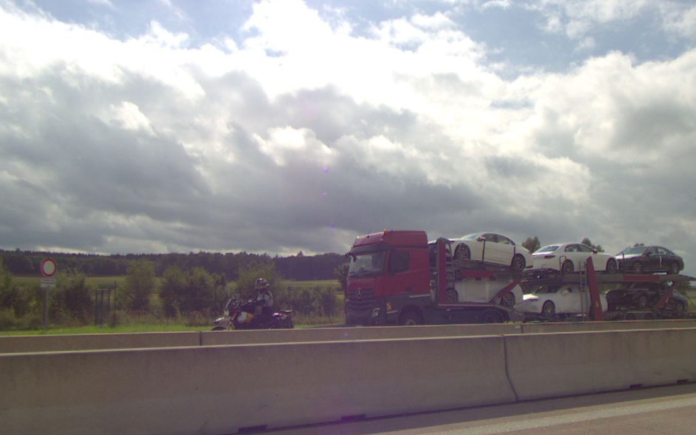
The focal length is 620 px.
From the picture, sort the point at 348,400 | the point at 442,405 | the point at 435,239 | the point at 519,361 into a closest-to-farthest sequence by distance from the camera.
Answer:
1. the point at 348,400
2. the point at 442,405
3. the point at 519,361
4. the point at 435,239

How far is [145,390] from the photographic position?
18.2ft

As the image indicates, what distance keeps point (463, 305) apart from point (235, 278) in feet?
182

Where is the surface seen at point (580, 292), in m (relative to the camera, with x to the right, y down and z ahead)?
(10.15, 3.16, 27.04)

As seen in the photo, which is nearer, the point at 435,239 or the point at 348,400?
the point at 348,400

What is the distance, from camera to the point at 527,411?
22.5 feet

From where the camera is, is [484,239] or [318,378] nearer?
[318,378]

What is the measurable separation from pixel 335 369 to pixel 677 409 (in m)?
4.12

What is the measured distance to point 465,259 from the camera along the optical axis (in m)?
23.2

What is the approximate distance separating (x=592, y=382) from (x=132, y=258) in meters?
66.2

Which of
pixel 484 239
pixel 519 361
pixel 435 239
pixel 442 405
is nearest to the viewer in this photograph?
pixel 442 405

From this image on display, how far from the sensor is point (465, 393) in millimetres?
7352

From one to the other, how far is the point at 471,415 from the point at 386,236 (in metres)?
17.4

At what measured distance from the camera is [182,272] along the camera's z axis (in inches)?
2849

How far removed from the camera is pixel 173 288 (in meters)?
70.3

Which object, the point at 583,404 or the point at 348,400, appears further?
the point at 583,404

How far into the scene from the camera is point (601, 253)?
28.0 m

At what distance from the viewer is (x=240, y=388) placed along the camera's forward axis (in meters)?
6.03

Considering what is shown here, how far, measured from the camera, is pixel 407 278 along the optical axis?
867 inches

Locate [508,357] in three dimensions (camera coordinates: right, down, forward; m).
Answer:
(2.09, 1.76, 7.97)

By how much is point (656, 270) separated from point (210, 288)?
50.4 m

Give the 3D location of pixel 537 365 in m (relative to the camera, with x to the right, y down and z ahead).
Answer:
(2.54, 1.90, 8.18)

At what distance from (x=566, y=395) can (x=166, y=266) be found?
2666 inches
